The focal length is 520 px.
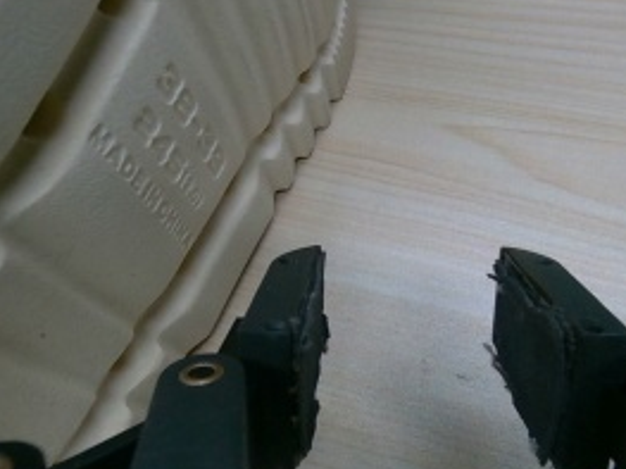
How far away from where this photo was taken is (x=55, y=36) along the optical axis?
0.282 ft

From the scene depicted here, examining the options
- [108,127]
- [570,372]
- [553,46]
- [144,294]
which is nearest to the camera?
[570,372]

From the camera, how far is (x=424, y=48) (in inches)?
8.08

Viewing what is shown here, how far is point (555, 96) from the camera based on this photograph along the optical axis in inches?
7.10

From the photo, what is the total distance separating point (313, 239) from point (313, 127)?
42 millimetres

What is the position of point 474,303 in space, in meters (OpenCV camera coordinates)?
(0.045, 0.019, 0.141)

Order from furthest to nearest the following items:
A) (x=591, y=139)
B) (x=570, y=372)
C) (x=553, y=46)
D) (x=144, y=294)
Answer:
(x=553, y=46)
(x=591, y=139)
(x=144, y=294)
(x=570, y=372)

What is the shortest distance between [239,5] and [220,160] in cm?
3.7

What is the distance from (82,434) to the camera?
11.4 centimetres

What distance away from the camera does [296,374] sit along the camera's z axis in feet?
0.238

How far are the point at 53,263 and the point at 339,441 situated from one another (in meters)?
0.076

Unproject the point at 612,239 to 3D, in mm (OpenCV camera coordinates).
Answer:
(89, 1, 145)

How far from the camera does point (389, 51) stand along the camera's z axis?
8.17 inches

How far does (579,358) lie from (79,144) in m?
0.087

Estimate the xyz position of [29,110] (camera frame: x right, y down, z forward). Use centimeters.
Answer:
(-4.3, -1.9, 8.5)

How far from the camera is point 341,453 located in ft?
0.408

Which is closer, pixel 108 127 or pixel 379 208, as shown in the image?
pixel 108 127

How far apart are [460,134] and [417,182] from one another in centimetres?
2.6

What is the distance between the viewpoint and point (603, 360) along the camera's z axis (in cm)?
6.5

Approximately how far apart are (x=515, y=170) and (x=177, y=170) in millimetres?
107

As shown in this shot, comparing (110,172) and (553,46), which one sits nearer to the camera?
(110,172)

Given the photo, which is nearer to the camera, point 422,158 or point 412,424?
point 412,424

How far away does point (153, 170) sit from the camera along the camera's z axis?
112mm
